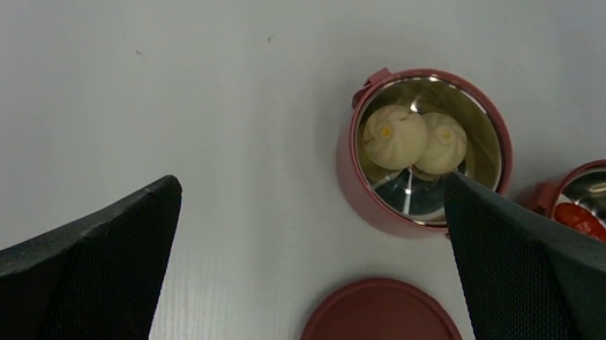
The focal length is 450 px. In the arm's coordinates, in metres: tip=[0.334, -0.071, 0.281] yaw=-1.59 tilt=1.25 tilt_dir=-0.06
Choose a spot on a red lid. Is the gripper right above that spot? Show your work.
Red lid: pixel (379, 333)
Going straight down, the gripper lands at: (274, 258)
Error right in the image ≈ 0.090 m
Error up in the image ≈ -0.062 m
Image right, in the arm's axes = (cos(yaw), sin(yaw)) = (cos(-1.59), sin(-1.59)) = (-0.019, -1.000)
Image up, in the arm's axes = (-sin(yaw), cos(yaw)) = (1.000, -0.019)
Move = error right × image right + error up × image up = 0.090 × (-0.019, -1.000) + (-0.062) × (1.000, -0.019) = (-0.064, -0.089) m
Target = tip + move = (0.334, -0.071) + (-0.064, -0.089) = (0.270, -0.160) m
Distance to move = √((-0.064)² + (-0.089)²) = 0.110 m
Lined up (within 0.02 m)? 0.110 ≥ 0.02, so no
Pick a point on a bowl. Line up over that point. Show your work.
Bowl: pixel (417, 195)
Going straight down, the gripper lands at: (274, 258)
Error right in the image ≈ 0.133 m
Error up in the image ≈ 0.058 m
Image right, in the arm's axes = (cos(yaw), sin(yaw)) = (cos(-1.59), sin(-1.59)) = (-0.019, -1.000)
Image up, in the arm's axes = (-sin(yaw), cos(yaw)) = (1.000, -0.019)
Move = error right × image right + error up × image up = 0.133 × (-0.019, -1.000) + 0.058 × (1.000, -0.019) = (0.055, -0.134) m
Target = tip + move = (0.334, -0.071) + (0.055, -0.134) = (0.389, -0.205) m
Distance to move = √(0.055² + (-0.134)²) = 0.145 m
Already lined up (within 0.02 m)? 0.145 ≥ 0.02, so no
